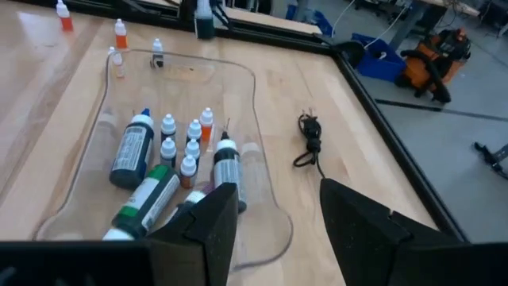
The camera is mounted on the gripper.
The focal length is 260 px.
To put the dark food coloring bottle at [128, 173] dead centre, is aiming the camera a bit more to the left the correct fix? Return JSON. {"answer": "yes"}
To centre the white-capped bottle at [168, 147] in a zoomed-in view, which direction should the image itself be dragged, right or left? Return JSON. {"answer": "right"}
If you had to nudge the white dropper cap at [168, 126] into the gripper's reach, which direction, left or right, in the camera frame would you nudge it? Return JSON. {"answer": "right"}
